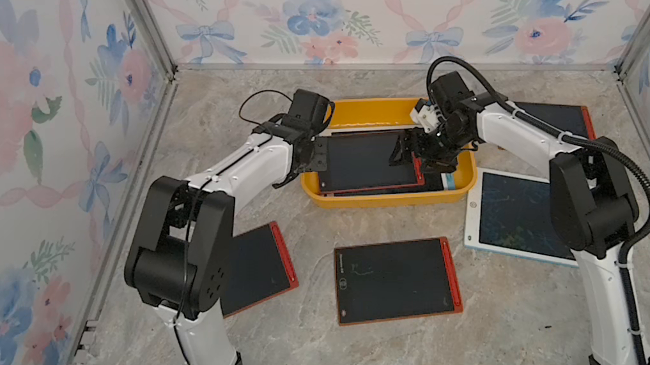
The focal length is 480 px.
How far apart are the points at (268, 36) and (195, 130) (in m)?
0.29
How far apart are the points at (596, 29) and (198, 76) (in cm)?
100.3
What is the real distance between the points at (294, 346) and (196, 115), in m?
0.58
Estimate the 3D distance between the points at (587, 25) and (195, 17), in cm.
95.2
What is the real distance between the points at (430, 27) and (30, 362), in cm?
101.8
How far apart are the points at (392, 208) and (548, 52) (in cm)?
60.7
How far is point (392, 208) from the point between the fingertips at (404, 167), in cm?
8.8
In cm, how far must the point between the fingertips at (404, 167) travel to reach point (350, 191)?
12.3
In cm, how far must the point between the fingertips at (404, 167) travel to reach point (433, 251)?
17.8
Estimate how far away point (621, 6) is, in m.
1.12
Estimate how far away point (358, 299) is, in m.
0.86
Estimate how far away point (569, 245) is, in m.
0.61
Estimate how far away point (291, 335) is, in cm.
82.8
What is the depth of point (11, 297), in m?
0.72
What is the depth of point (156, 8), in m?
1.12
